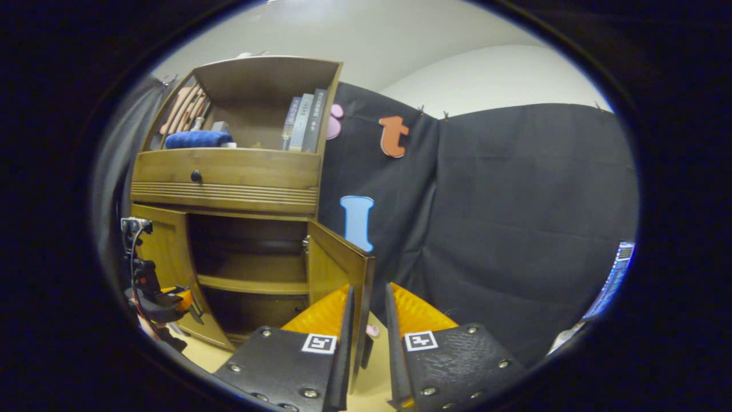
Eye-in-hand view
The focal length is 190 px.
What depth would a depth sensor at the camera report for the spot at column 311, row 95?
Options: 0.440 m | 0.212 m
0.440 m
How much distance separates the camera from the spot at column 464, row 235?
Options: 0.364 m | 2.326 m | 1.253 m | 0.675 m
0.675 m
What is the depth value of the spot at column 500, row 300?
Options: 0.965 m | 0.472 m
0.472 m
